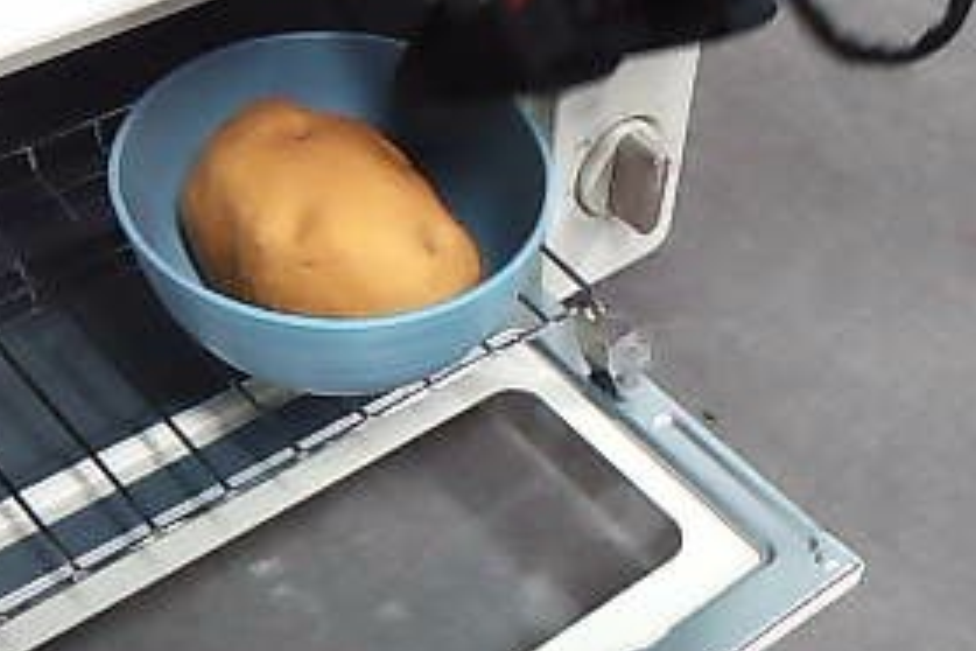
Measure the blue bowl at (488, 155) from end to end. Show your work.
Physical size ≈ 12.0 cm
Edges: (117, 213), (547, 213)
Size in the image = 547 − 117 = 430 px
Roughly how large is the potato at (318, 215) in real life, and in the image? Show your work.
Physical size ≈ 8.4 cm
Edges: (189, 178), (478, 261)
Size in the image = √((478 − 189)² + (261 − 178)²) = 301 px
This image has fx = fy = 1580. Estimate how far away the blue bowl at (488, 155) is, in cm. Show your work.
Distance from the camera = focal length × physical size ÷ size in the image = 1580 × 12.0 ÷ 430 = 44.1 cm
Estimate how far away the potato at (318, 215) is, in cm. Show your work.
Distance from the camera = focal length × physical size ÷ size in the image = 1580 × 8.4 ÷ 301 = 44.1 cm
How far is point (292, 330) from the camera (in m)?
0.416
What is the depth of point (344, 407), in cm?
51.9
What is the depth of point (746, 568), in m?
0.485
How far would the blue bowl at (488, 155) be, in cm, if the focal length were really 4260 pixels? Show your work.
Distance from the camera = focal length × physical size ÷ size in the image = 4260 × 12.0 ÷ 430 = 118.9 cm
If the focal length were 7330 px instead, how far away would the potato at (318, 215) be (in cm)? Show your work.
Distance from the camera = focal length × physical size ÷ size in the image = 7330 × 8.4 ÷ 301 = 204.6 cm
